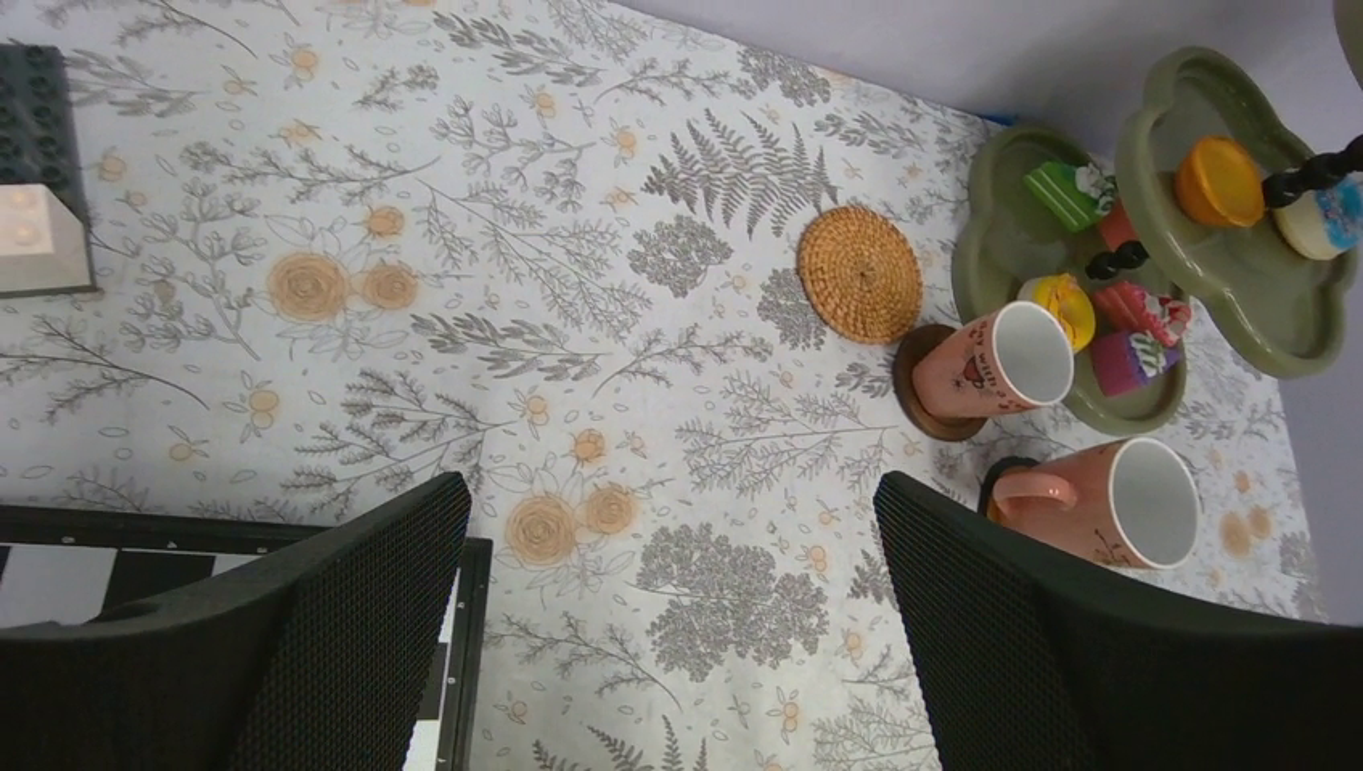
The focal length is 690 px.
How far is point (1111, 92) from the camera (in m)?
0.59
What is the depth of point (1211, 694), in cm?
5.7
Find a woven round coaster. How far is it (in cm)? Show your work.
Location: (859, 264)
Edges: (838, 209), (883, 343)
Apparent span = sqrt((883 - 838)^2 + (343 - 209)^2) = 141 px
Actual span: about 10.6 cm
Depth = focal length * actual span / apparent span = 690 * 10.6 / 141 = 51.9 cm
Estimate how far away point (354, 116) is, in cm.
40.0
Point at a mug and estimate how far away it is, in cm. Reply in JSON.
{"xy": [1105, 501], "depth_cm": 41.1}
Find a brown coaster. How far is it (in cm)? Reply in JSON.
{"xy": [953, 429], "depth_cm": 50.6}
